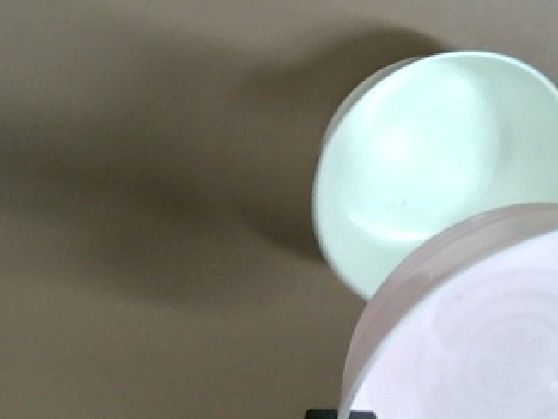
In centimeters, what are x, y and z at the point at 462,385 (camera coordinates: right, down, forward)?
(5.4, 5.2, 18.9)

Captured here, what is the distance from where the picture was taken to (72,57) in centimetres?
27.8

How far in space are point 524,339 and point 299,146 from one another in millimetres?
147

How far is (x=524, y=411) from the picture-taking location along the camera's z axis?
0.19 meters

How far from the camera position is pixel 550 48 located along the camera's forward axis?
29.2cm

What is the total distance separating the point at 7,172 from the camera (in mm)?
293

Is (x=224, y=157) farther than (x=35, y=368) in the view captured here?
No

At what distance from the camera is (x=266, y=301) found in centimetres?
33.0

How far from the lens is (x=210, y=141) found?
0.972ft

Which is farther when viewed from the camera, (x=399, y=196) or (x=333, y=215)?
(x=399, y=196)

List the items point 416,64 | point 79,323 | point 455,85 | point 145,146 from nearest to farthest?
point 416,64 → point 455,85 → point 145,146 → point 79,323

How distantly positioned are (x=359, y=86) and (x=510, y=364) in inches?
5.46

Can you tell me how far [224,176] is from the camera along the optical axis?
30.3cm

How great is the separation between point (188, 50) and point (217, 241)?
0.284 ft

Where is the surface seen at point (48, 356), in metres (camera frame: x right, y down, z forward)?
(-0.106, 0.069, 0.329)

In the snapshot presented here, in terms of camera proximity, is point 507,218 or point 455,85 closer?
point 507,218

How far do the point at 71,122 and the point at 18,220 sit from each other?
0.05m

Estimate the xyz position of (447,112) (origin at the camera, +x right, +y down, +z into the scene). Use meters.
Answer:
(0.072, -0.041, 0.277)

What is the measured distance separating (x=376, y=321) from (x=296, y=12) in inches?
6.57

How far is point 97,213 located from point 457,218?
160 mm

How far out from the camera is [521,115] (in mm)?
273

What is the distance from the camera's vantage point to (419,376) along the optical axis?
0.19 meters

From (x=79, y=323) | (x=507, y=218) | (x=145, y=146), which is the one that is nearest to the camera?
(x=507, y=218)
